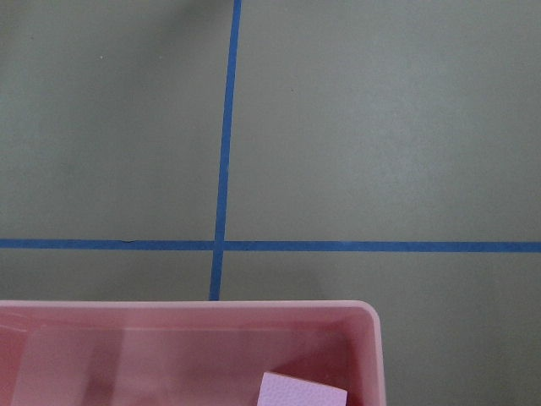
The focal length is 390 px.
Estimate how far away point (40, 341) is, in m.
0.370
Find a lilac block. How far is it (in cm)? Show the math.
Position in the image: (281, 389)
Endpoints: (260, 389), (341, 389)
Span in pixels = 341 − 260 = 81 px
True span ≈ 5.8 cm
Depth = focal length × true span / span in pixels = 390 × 5.8 / 81 = 27.9 cm
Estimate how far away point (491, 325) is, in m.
0.348
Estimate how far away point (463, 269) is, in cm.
36.8
